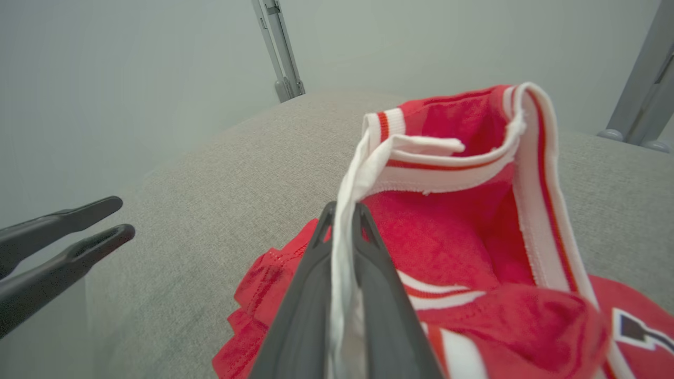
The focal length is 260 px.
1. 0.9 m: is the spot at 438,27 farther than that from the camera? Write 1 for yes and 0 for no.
0
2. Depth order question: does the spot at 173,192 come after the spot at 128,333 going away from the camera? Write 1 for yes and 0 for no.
1
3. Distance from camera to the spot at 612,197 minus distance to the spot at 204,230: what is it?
-0.068 m
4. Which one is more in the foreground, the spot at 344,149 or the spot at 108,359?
the spot at 108,359
